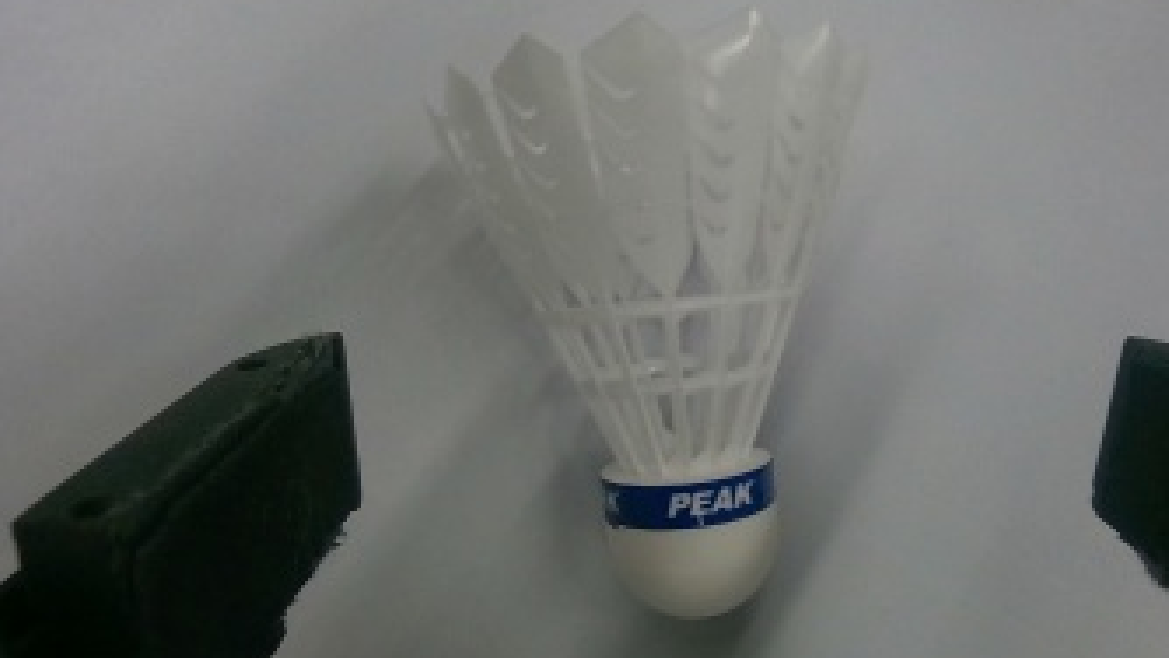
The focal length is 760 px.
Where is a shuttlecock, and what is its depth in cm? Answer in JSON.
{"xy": [649, 166], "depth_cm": 9.2}
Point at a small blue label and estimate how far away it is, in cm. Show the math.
Position in the image: (705, 502)
Opposite edges: (606, 509), (773, 491)
Size in pixels = √((773 - 606)² + (509 - 491)²) = 168 px
Actual size ≈ 2.4 cm
Depth = focal length × actual size / size in pixels = 760 × 2.4 / 168 = 10.9 cm
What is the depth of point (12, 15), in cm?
13.2
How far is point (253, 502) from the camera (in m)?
0.067
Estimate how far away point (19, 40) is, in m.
0.131
